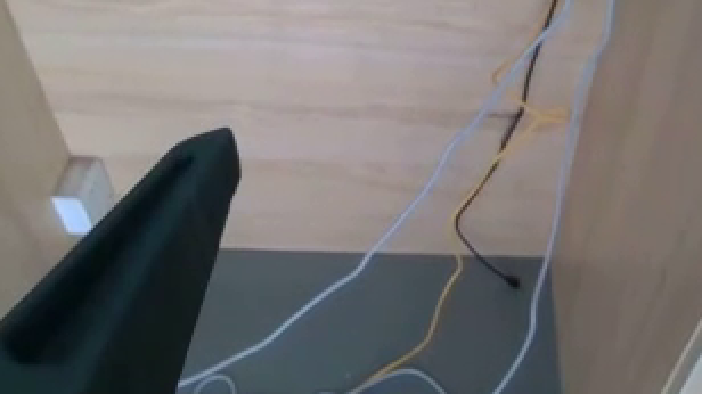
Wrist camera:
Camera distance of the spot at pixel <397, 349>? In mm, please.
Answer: About 1134 mm.
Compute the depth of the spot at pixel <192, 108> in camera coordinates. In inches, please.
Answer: It's about 42.1 in away.
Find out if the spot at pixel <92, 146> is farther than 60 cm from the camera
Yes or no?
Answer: Yes
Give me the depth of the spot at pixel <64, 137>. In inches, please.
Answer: I'd say 44.4 in.
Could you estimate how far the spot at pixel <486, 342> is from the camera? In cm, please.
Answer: It's roughly 112.8 cm from the lens.
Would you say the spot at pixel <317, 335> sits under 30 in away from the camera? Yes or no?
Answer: No
